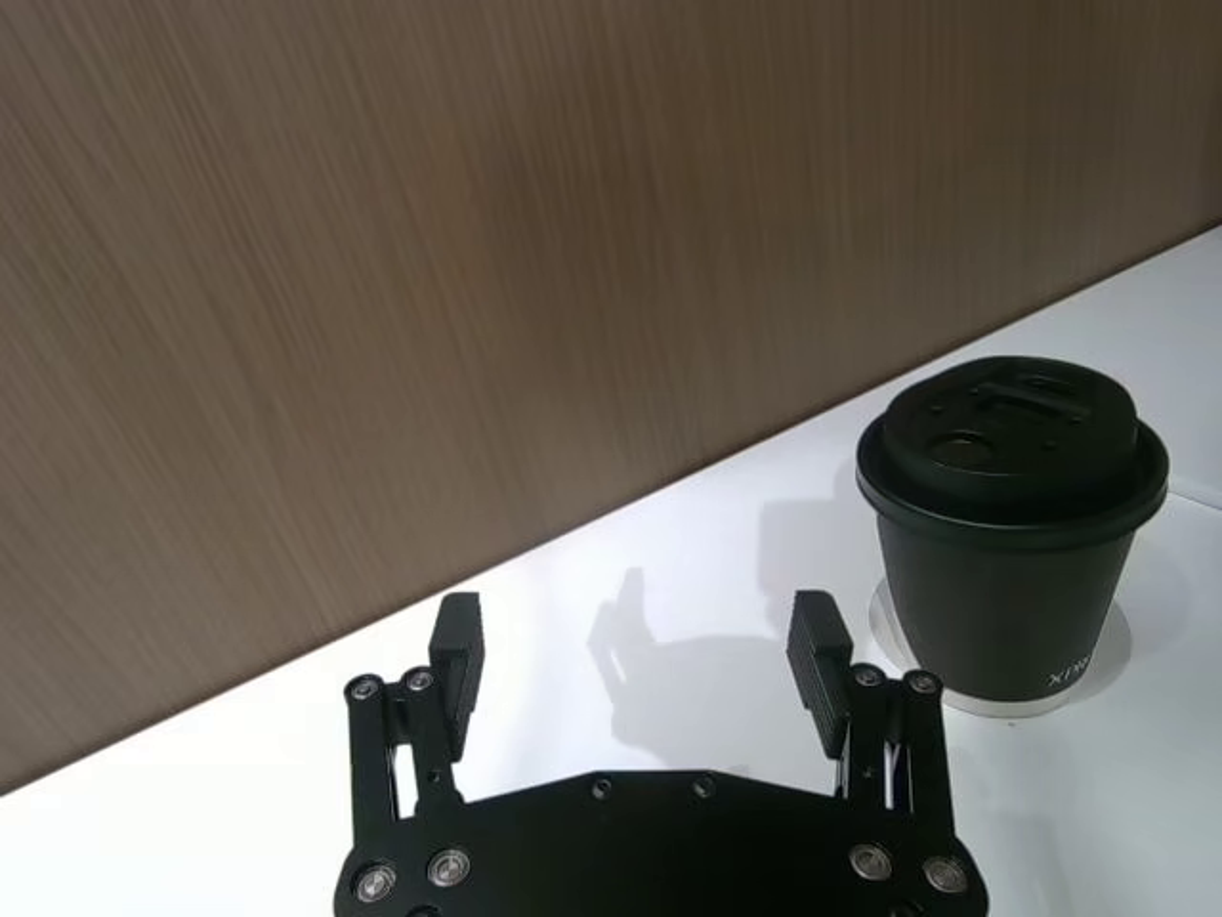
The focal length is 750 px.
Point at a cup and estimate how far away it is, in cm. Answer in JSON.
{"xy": [1012, 535], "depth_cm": 20.7}
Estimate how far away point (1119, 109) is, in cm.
50.2
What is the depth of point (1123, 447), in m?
0.207
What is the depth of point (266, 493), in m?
0.342
